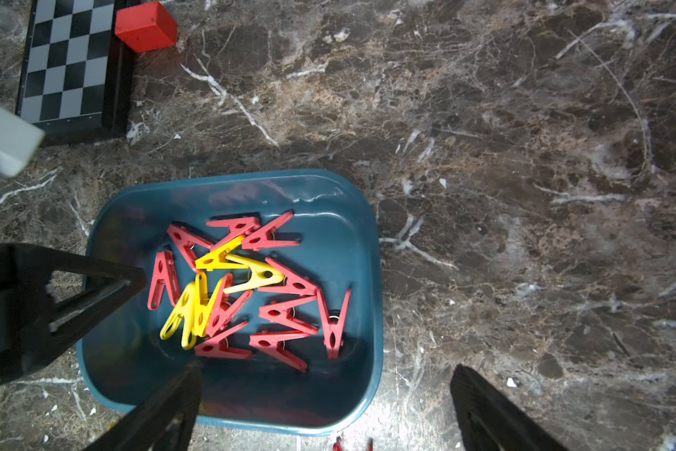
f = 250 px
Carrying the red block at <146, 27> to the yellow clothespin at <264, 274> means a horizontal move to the right in the frame.
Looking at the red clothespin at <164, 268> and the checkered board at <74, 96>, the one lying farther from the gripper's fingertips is the checkered board.
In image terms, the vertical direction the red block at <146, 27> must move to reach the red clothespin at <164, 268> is down.
